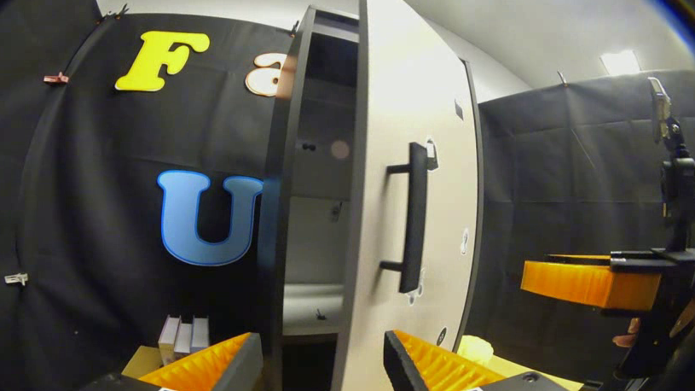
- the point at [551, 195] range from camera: 110.8 cm
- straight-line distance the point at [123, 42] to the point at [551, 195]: 203.6 cm
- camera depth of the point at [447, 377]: 8.4 cm
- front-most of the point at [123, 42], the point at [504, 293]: The point at [123, 42]
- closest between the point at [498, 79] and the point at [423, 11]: The point at [423, 11]
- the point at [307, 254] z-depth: 65.8 cm
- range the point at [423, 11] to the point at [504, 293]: 193.7 cm
